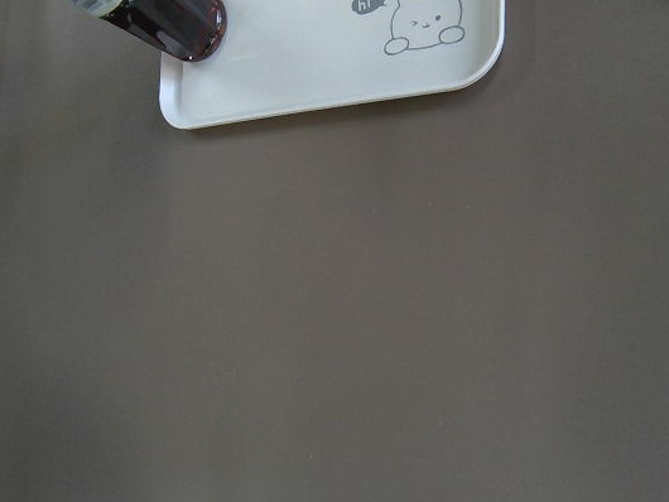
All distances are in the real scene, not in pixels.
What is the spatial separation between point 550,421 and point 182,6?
0.404m

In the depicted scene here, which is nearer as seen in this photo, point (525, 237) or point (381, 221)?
point (525, 237)

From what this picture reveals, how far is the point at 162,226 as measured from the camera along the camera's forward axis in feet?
1.722

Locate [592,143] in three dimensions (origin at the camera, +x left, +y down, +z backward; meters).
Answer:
(-0.154, -0.064, -0.345)

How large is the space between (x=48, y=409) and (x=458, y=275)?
0.443 meters

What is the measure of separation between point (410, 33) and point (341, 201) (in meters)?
0.128

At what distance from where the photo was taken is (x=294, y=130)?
45.8 cm

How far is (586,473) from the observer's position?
33.2 centimetres

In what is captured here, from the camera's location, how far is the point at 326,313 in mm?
430

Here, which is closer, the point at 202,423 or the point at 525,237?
the point at 525,237

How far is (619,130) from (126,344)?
0.436 metres

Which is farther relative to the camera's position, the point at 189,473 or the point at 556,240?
the point at 189,473

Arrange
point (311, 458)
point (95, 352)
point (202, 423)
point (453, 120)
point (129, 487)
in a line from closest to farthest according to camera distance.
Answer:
point (453, 120)
point (311, 458)
point (202, 423)
point (129, 487)
point (95, 352)

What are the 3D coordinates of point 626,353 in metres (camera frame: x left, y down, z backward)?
(-0.165, 0.058, -0.327)

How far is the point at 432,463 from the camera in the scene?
380 millimetres

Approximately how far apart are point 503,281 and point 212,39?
12.49 inches

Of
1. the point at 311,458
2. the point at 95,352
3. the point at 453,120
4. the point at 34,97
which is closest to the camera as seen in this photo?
the point at 453,120

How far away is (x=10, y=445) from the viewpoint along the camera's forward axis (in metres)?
0.614

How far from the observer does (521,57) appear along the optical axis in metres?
0.370

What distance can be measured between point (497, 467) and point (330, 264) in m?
0.178

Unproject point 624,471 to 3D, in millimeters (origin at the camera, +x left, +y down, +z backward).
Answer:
(-162, 123, -323)

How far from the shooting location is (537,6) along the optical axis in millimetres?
368

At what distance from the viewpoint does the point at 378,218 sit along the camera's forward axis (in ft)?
1.360
